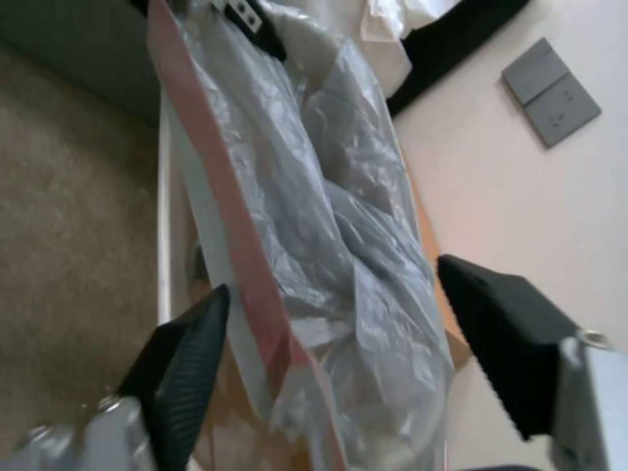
Estimate, in the real 3D scene, the distance from the spot at pixel [123, 238] to the spot at pixel [554, 54]. Answer in centimeters.

87.5 cm.

Tell me the distance from the viewpoint to the spot at pixel [554, 54]. Answer in centimeters.

62.4 cm.

From the camera, how far is the spot at pixel [56, 261]? Answer in centimeters.

48.3 cm.

How much more distant from the viewpoint is the spot at pixel [112, 163] than the spot at pixel [43, 316]? Answer in centimeters.

16.7 cm.

Report the depth value at the spot at pixel [123, 238]. Answer in centimeters.

58.3 cm.

the camera and the spot at pixel [147, 176] less than 30 cm apart?

No.

Give the depth of the spot at pixel [562, 54] relative to the camera. Answer in centimeters.

61.8 cm.

Estimate the real-world distance between the spot at pixel [562, 54] and the spot at pixel [56, 261]. Answer in centimeters.

94.6 cm.

